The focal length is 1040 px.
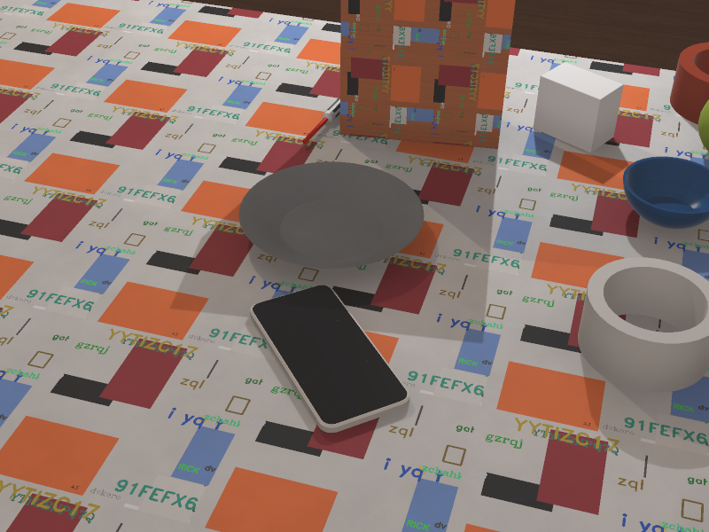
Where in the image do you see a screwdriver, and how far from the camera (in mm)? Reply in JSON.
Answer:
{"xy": [325, 118], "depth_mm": 1045}

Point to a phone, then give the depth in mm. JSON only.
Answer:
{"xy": [329, 358], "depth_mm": 768}

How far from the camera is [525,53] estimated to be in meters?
1.19

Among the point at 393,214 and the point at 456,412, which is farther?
the point at 393,214

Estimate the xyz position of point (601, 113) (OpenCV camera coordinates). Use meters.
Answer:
(0.237, -0.146, 0.996)

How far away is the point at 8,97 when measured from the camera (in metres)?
1.09

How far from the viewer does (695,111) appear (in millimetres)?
1060

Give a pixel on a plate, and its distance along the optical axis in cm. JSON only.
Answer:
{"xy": [331, 215], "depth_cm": 92.1}

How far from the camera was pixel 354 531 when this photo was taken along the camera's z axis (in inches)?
25.78

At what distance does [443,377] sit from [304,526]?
0.551ft

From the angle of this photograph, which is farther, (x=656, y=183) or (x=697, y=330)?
(x=656, y=183)

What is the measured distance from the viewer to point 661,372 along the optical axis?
0.74m

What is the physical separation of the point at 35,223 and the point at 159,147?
158mm

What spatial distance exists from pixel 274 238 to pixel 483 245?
180mm

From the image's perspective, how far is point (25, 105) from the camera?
1.07m

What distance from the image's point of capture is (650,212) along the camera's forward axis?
89.3cm

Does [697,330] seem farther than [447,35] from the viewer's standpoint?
No

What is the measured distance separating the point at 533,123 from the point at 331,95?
0.708 ft

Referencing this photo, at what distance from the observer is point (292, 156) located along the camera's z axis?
1004mm

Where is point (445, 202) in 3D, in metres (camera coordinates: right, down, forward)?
(0.083, -0.058, 0.946)

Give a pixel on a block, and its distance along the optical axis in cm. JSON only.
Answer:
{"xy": [577, 106], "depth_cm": 100.2}
